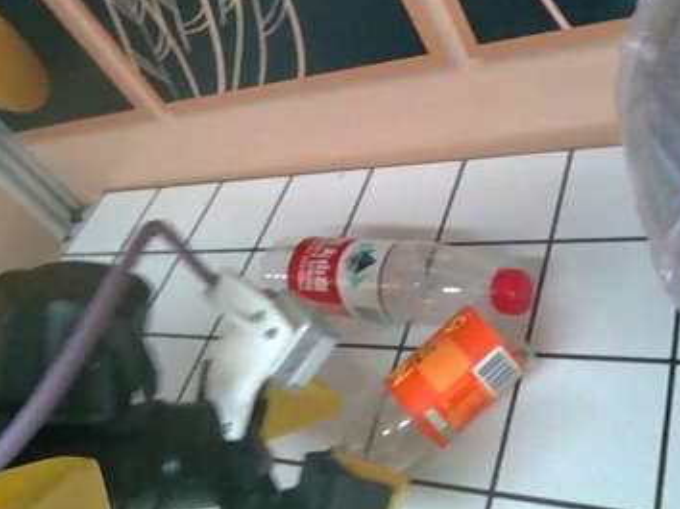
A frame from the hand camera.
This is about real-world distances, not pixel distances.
How far from pixel (x=73, y=137) is pixel (x=406, y=373)? Answer in a sentence.
Answer:
My estimate is 57.6 cm.
How far from pixel (x=254, y=12) is pixel (x=127, y=387)? Answer in a sentence.
Answer:
My estimate is 39.1 cm.
How far from pixel (x=73, y=304) is pixel (x=596, y=262)? Answer in a sentence.
Answer:
My estimate is 36.7 cm.
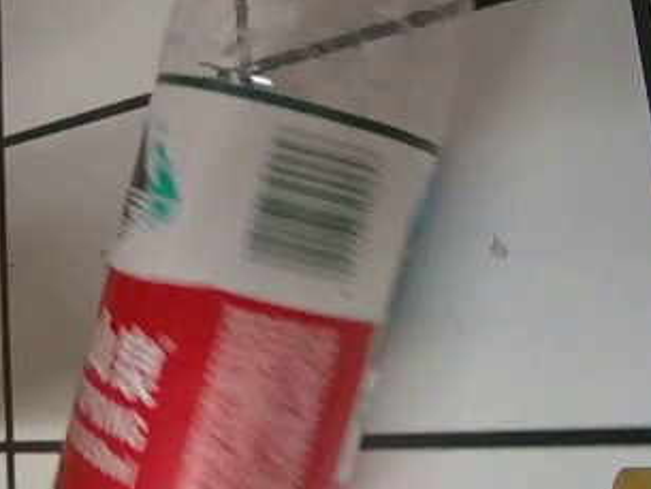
How far from pixel (x=199, y=242) is pixel (x=22, y=7)? Answer in a sentence.
Answer:
My estimate is 16.3 cm.
How far from pixel (x=626, y=453) is pixel (x=261, y=45)? Answer in a sentence.
Answer:
My estimate is 11.1 cm.
How far from pixel (x=645, y=402) is pixel (x=103, y=263)? Answer in a sentence.
Answer:
My estimate is 15.1 cm.
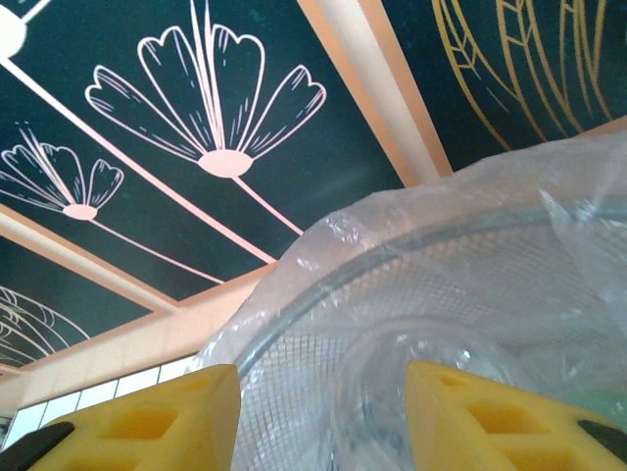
How far from pixel (x=423, y=309) is pixel (x=195, y=170)? Answer in a sentence.
Answer:
My estimate is 23.7 cm.
How far from pixel (x=169, y=358) is pixel (x=230, y=338)? Answer in a sentence.
Answer:
My estimate is 51.0 cm.
How far from pixel (x=513, y=147) is pixel (x=75, y=173)? Answer in a sentence.
Answer:
My estimate is 36.5 cm.
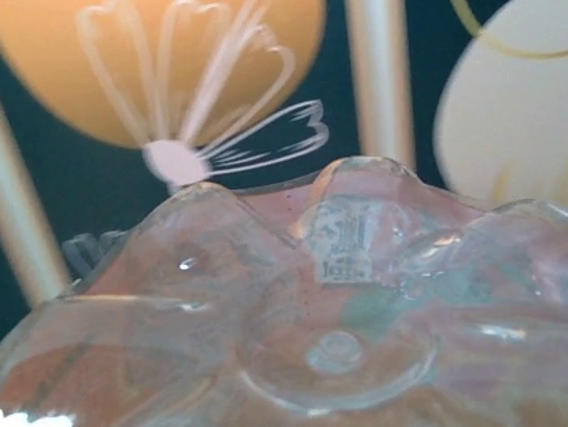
How far from pixel (x=24, y=3) is pixel (x=264, y=133)? Answer in a sentence.
Answer:
My estimate is 21.4 cm.
How far from pixel (x=61, y=85) is pixel (x=413, y=51)? Answer in a sentence.
Answer:
My estimate is 30.0 cm.
How far from pixel (x=110, y=181) is pixel (x=157, y=80)? Answer in a sentence.
Answer:
My estimate is 10.6 cm.
